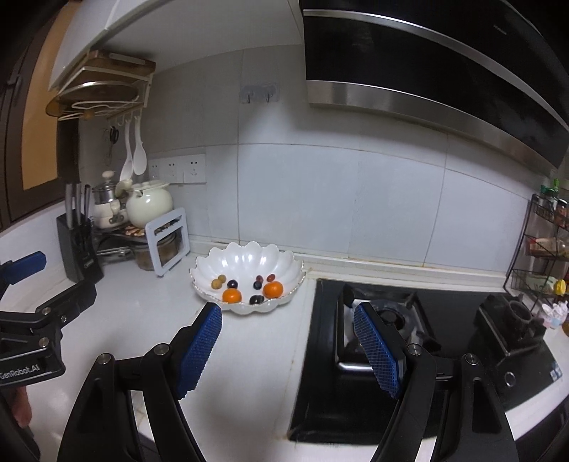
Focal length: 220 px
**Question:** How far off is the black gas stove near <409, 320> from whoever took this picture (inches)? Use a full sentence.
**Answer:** The estimated depth of the black gas stove near <409, 320> from the camera is 15.1 in.

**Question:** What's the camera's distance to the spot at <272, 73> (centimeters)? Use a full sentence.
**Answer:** The camera sees the spot at <272, 73> at a depth of 46.1 cm.

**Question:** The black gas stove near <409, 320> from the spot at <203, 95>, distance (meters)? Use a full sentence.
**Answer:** A straight line from the black gas stove near <409, 320> to the spot at <203, 95> would be 0.801 m long.

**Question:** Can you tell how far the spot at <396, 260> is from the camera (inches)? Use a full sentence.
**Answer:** Seen from the camera, the spot at <396, 260> lies at a depth of 24.1 in.

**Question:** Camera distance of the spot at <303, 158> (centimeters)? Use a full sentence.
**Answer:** The spot at <303, 158> lies at roughly 55.0 cm from the camera.

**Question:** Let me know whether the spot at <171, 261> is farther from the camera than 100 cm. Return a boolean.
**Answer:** False

